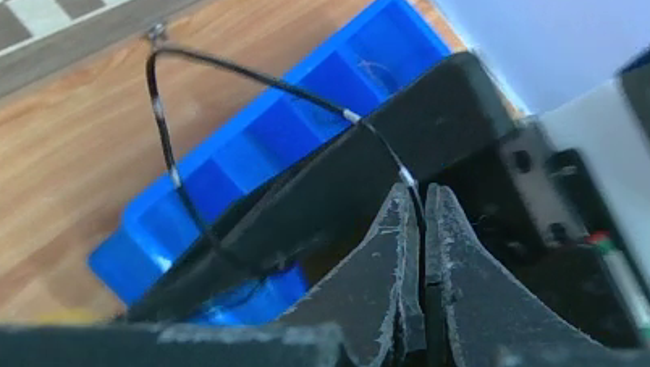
For the spot at pixel [159, 168] versus the spot at pixel [576, 309], closer to the camera is the spot at pixel [576, 309].
As far as I can tell, the spot at pixel [110, 341] is 37 millimeters from the camera.
The spot at pixel [447, 131] has a depth from the camera of 158 millimeters.
The depth of the spot at pixel [41, 63] is 492 millimeters.
A straight line from the spot at pixel [447, 131] to the spot at pixel [159, 168] would be 407 millimeters long.
Seen from the camera, the spot at pixel [2, 101] lies further off than the spot at pixel [600, 154] by about 339 millimeters.
Measured in 3D, the distance from the spot at pixel [576, 309] to the spot at pixel [2, 101] is 438 millimeters.
